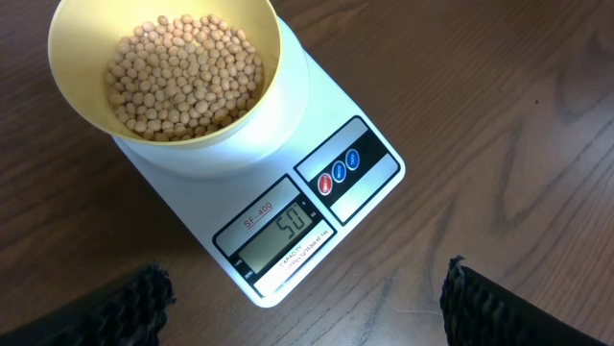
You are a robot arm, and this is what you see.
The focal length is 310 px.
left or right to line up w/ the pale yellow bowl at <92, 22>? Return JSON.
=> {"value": "left"}
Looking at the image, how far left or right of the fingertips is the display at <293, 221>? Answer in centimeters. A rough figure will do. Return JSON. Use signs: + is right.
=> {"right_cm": -1}
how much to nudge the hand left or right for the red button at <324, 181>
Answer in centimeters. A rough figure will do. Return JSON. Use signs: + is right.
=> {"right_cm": 1}
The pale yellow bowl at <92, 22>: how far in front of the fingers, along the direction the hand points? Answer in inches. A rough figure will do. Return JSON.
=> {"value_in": 5}
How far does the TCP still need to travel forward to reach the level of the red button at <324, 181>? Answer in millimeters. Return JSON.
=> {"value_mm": 132}
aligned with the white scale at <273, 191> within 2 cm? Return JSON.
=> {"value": false}
